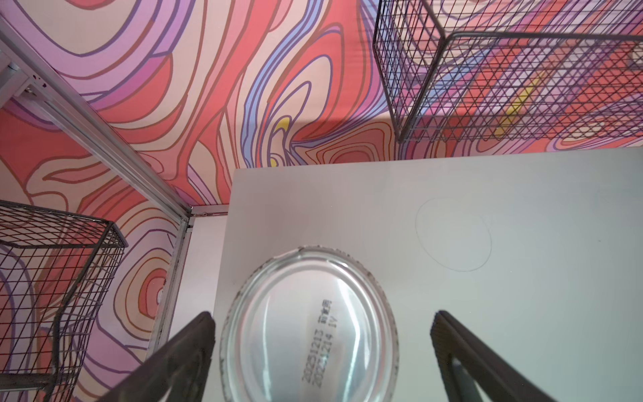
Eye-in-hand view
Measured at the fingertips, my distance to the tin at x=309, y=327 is 0.5 inches.
